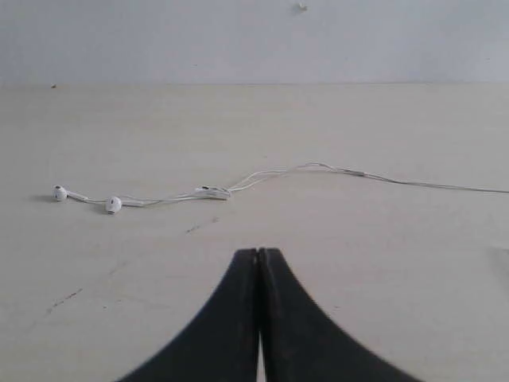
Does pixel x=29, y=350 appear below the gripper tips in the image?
yes
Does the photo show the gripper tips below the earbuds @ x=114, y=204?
yes
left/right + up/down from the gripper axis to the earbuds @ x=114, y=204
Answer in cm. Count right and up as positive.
(-14.2, -9.6)
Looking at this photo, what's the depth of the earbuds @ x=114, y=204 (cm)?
39.5
